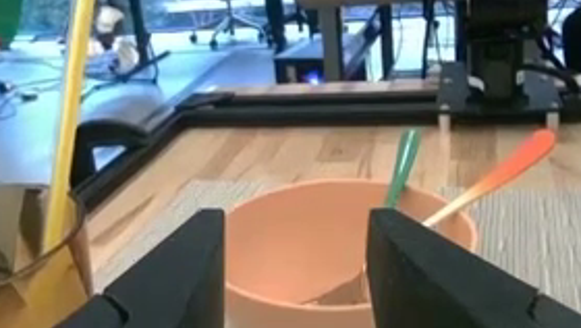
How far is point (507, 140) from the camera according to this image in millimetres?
681

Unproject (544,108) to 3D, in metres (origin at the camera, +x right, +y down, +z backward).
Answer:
(0.254, -0.056, -0.695)

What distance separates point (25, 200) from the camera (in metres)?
0.250

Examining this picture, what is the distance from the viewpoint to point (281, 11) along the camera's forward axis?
13.088ft

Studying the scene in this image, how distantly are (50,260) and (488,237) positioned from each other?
0.365m

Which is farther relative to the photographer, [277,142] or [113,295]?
[277,142]

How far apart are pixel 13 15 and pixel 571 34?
13.957 feet

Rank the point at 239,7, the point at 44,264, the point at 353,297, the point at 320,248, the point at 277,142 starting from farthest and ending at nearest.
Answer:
the point at 239,7
the point at 277,142
the point at 320,248
the point at 353,297
the point at 44,264

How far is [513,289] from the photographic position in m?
0.079

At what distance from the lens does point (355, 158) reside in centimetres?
67.8

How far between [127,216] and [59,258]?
1.236ft

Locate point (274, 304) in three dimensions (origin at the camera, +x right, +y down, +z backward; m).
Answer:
(-0.008, 0.063, -0.310)

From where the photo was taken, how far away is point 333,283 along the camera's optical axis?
0.420 meters

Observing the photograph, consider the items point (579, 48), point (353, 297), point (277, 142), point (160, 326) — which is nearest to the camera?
point (160, 326)

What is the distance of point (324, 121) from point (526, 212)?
297 millimetres

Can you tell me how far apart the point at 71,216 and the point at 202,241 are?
0.521ft

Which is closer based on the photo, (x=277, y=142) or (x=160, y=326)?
(x=160, y=326)

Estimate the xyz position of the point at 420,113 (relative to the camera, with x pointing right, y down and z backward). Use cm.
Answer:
(14.1, -5.7, -75.0)

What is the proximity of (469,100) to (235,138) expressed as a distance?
0.851 feet

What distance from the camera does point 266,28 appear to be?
4312 mm

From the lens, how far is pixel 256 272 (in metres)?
0.410

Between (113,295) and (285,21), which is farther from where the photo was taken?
(285,21)

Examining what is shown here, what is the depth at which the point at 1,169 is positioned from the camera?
3.192m
